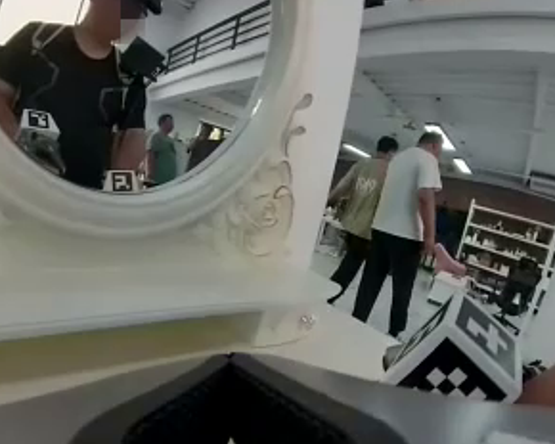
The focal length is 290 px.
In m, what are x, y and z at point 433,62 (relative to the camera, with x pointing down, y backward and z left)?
(-1.465, -2.407, -1.503)

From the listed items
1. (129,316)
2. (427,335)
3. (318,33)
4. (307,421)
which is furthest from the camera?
(318,33)

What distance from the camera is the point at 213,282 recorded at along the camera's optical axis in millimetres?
397

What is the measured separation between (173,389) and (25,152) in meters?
0.303

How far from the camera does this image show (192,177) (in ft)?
1.288

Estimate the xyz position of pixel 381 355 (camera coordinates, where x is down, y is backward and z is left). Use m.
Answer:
(0.236, -0.491, -0.190)

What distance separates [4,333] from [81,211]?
15.6 centimetres

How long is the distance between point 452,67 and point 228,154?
3.032 m

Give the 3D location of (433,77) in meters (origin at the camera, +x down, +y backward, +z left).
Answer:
(-1.576, -2.908, -1.779)

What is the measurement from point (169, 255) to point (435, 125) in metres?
4.687

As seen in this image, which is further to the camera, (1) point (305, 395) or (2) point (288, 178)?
(2) point (288, 178)

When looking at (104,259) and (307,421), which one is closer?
(307,421)

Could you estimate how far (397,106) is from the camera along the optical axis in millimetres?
3970

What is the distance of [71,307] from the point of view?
0.226 m

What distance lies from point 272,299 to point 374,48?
290.7 cm

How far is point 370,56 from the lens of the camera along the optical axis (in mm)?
2554

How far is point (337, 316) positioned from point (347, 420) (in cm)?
57.4

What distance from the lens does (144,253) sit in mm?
361

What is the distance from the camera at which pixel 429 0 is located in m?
2.012

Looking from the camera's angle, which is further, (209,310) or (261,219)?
(261,219)

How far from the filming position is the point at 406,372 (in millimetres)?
160

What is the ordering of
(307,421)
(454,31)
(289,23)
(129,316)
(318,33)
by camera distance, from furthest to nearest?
(454,31) > (318,33) > (289,23) > (129,316) > (307,421)

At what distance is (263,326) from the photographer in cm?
40.6
